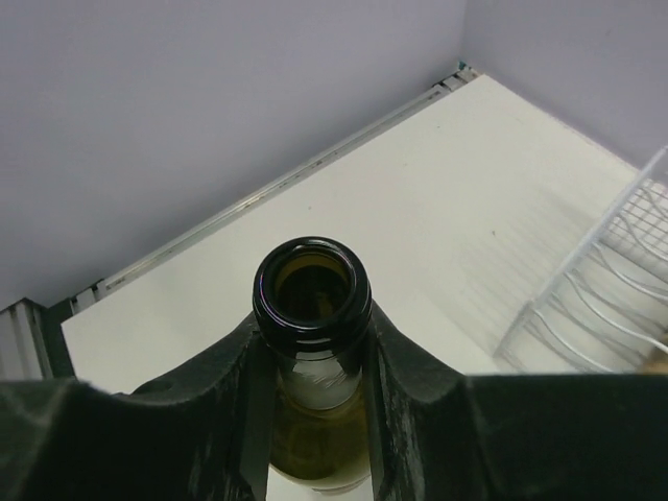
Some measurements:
Operator: Which one's nearer, the spot at 447,56 or the spot at 69,282?
1) the spot at 69,282 2) the spot at 447,56
Robot: 1
Operator: Who's farther from the camera here, the spot at 103,101 or the spot at 473,177?
1) the spot at 473,177 2) the spot at 103,101
Robot: 1
Operator: Tell me: the spot at 200,236 or the spot at 117,152, which is nearer the camera?
1) the spot at 117,152 2) the spot at 200,236
Robot: 1
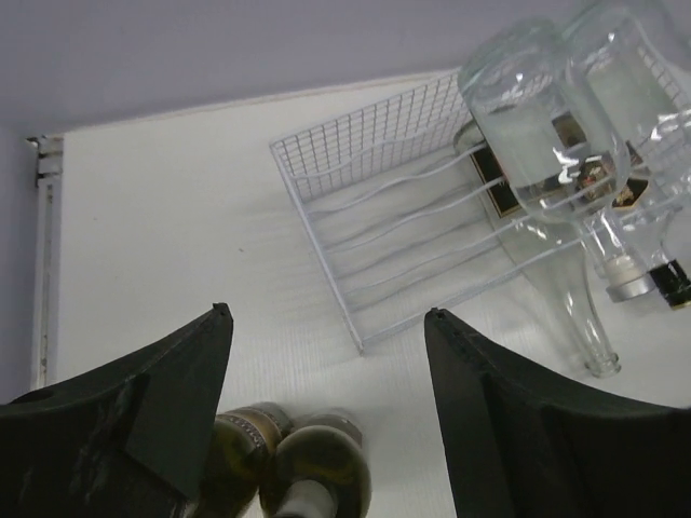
Operator: Which one's nearer, the spot at 669,122 or the spot at 85,127?
1) the spot at 669,122 2) the spot at 85,127
Robot: 1
Operator: Tell me: the spot at 163,128 or the spot at 178,356, which is nearer the camera?
1) the spot at 163,128 2) the spot at 178,356
Robot: 2
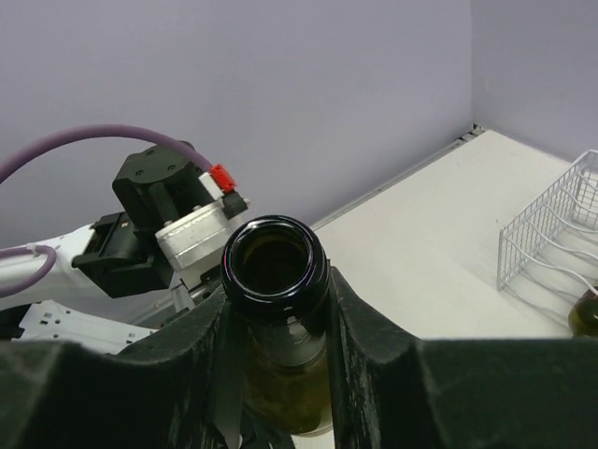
Operator: Which one's nearer, the spot at 92,245 or the spot at 45,174?
1) the spot at 45,174 2) the spot at 92,245
Robot: 2
Operator: Tell me: the spot at 529,318 or the spot at 100,243, which is nearer the camera?
1) the spot at 529,318 2) the spot at 100,243
Robot: 2
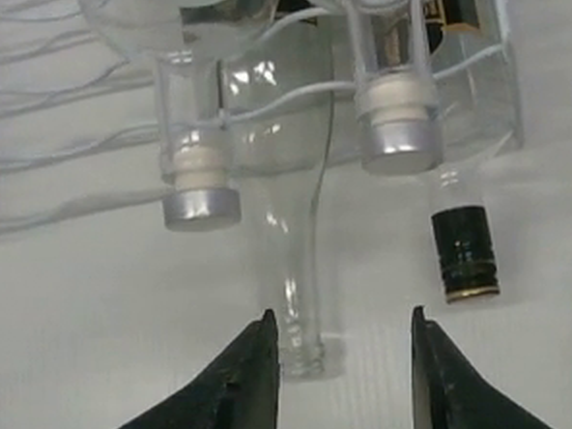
Operator: Which one's nearer, the spot at 327,358 or the spot at 223,113?
1) the spot at 327,358 2) the spot at 223,113
Robot: 2
Operator: Tell me: the spot at 344,234 or the spot at 136,426, which is nearer the camera?
1) the spot at 344,234 2) the spot at 136,426
Robot: 2
